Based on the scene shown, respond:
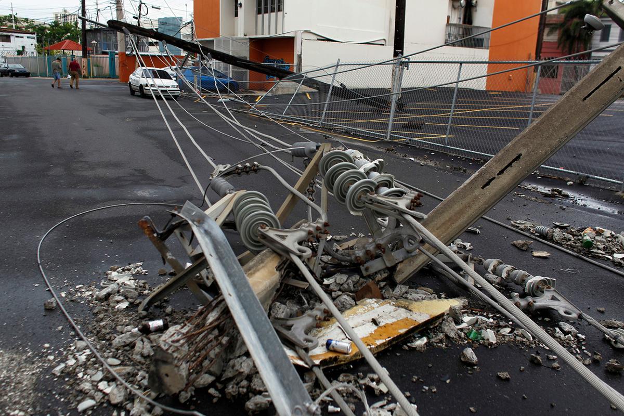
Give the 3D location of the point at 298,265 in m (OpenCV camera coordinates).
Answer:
(-0.09, 0.37, 3.17)

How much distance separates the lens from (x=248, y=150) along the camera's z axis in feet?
35.5

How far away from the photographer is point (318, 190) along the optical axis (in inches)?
297

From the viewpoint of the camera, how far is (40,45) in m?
74.2

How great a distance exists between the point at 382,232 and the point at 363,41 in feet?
94.5

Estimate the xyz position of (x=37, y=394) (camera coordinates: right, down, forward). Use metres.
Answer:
(-1.69, 1.15, 3.02)

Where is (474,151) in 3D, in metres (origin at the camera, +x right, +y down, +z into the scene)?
(3.53, -1.22, 10.64)

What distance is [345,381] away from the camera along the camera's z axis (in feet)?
10.4

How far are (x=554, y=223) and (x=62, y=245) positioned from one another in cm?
612

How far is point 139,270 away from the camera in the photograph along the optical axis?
15.5 feet

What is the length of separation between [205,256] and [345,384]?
1.08 meters

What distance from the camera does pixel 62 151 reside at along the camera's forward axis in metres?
10.1

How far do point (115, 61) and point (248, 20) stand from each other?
22670mm

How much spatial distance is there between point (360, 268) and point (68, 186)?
5.26 meters

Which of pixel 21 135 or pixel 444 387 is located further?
pixel 21 135

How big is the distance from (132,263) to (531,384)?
370cm

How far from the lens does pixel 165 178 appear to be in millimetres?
8219

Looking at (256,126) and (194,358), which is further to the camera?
(256,126)

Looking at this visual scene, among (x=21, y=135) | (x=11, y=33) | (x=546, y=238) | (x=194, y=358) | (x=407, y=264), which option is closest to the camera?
(x=194, y=358)

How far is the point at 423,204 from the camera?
728cm

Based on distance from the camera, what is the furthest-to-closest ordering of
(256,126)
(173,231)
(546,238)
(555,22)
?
(555,22) > (256,126) > (546,238) > (173,231)

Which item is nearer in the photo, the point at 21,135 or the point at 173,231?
the point at 173,231

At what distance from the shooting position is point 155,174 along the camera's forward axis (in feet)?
27.8
